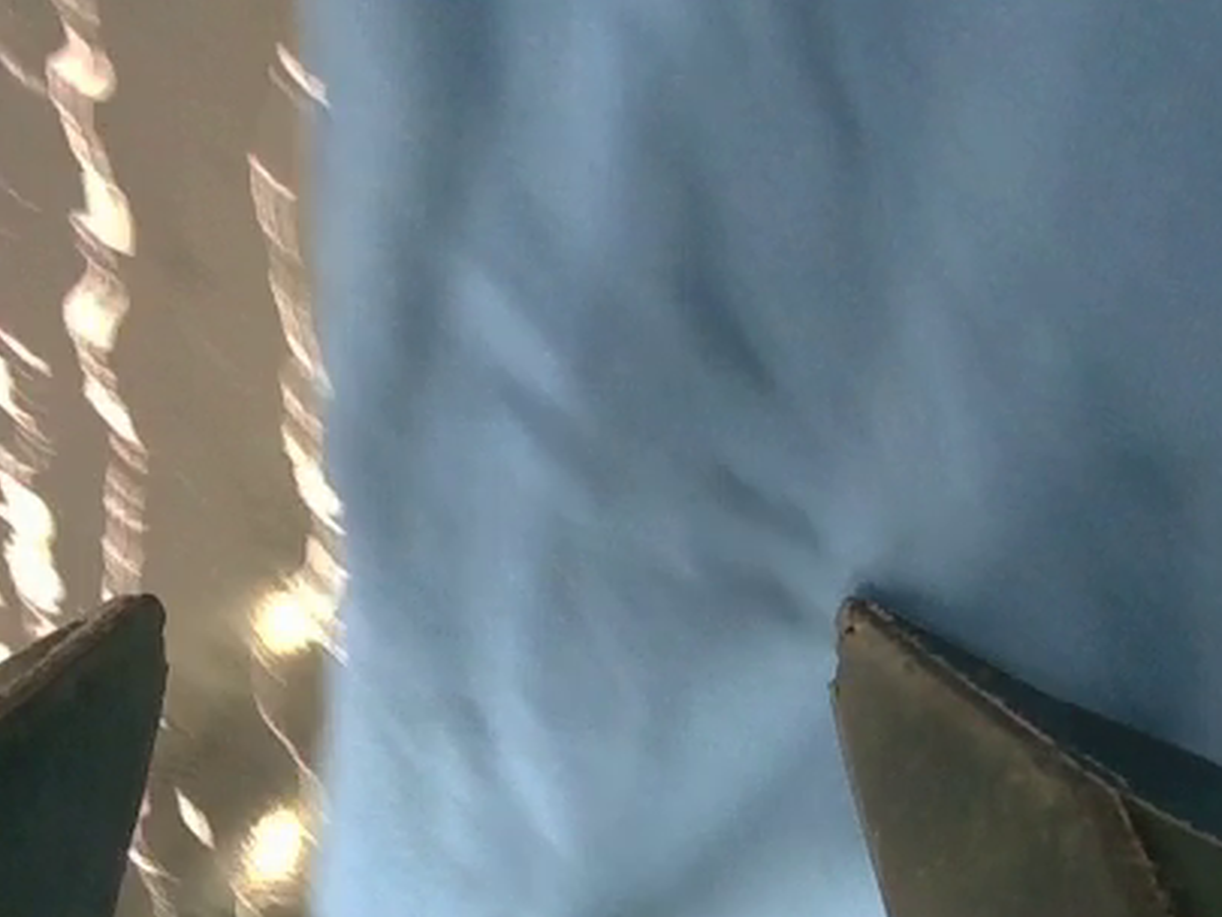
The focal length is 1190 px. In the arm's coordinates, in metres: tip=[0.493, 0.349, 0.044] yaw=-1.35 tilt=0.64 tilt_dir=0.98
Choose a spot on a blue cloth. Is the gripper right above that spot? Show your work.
Blue cloth: at (891, 161)
Where the gripper would land: (553, 564)
Error right in the image ≈ 0.038 m
Error up in the image ≈ 0.057 m
Image right, in the arm's axes = (cos(yaw), sin(yaw)) = (cos(-1.35), sin(-1.35)) = (0.219, -0.976)
Image up, in the arm's axes = (-sin(yaw), cos(yaw)) = (0.976, 0.219)
Move = error right × image right + error up × image up = 0.038 × (0.219, -0.976) + 0.057 × (0.976, 0.219) = (0.064, -0.025) m
New position = tip + move = (0.493, 0.349) + (0.064, -0.025) = (0.557, 0.324) m
Distance to move = √(0.064² + (-0.025)²) = 0.069 m
Lined up (within 0.02 m)? 0.069 ≥ 0.02, so no
